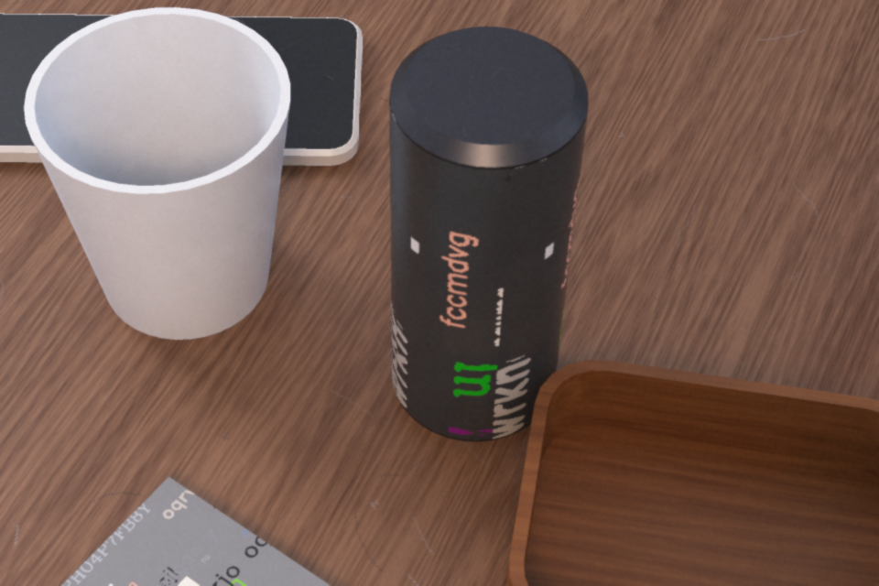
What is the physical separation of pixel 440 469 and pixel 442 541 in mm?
26

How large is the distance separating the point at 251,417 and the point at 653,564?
0.136 m

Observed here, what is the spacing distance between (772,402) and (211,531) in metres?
0.173

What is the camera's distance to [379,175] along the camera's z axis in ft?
1.969

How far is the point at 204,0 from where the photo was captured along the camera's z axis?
0.658 meters

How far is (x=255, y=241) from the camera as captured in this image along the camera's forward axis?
20.70 inches

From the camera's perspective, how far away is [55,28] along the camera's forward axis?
2.079ft

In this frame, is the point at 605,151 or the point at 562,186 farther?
the point at 605,151

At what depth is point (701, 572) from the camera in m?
0.496

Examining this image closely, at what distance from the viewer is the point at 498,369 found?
494mm

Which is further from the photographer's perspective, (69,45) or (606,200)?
(606,200)

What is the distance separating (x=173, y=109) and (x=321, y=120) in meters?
0.071

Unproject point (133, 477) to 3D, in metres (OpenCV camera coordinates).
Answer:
(-0.096, 0.058, 0.518)

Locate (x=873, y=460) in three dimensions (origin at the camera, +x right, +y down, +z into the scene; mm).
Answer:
(135, 52, 514)

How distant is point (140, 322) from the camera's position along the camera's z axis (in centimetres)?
54.7

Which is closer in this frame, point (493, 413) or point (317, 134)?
point (493, 413)

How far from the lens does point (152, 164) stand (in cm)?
56.4
